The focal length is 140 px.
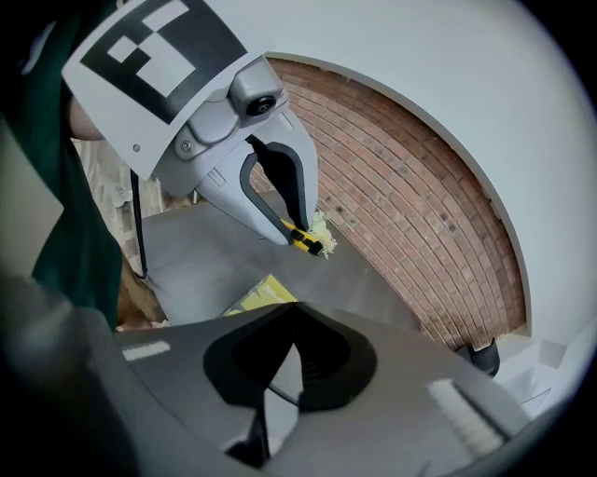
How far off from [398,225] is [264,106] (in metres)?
0.780

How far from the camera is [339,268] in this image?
1.967 ft

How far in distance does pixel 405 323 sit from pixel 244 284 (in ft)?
2.720

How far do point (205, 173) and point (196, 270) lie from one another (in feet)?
1.104

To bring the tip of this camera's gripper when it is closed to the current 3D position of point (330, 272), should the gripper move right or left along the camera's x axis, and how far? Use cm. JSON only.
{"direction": "right", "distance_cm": 14.2}

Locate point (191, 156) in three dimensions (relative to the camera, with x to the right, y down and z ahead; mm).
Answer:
(-65, -48, 68)

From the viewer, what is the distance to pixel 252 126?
0.274 ft

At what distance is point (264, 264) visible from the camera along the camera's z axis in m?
0.437

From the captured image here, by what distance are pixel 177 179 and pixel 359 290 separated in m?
0.675

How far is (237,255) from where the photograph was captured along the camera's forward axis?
407 mm

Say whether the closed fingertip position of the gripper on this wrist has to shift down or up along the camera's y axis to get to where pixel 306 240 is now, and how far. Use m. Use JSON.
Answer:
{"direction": "up", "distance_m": 0.048}

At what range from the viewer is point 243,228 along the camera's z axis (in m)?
0.483

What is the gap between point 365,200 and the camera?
69.1 centimetres

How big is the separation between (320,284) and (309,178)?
1.456 ft

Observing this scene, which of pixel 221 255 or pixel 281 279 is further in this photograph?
pixel 281 279

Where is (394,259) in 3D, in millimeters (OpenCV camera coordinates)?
(537, 135, 691)

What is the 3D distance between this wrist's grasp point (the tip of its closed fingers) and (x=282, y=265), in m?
0.366

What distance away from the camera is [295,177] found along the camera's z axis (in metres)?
0.122

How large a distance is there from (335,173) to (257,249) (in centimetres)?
58.0

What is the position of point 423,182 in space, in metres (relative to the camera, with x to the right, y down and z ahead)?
(0.576, -0.245, 0.499)

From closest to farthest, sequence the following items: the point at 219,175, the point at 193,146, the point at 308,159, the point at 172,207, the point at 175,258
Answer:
the point at 193,146, the point at 219,175, the point at 308,159, the point at 175,258, the point at 172,207

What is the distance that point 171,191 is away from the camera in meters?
0.074

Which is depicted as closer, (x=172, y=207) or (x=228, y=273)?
(x=228, y=273)

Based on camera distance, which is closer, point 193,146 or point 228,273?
point 193,146

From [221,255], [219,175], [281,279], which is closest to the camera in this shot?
[219,175]

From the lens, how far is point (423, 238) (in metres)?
0.571

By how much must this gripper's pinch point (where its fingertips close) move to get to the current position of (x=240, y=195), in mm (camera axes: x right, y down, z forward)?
(-36, -83, -7)
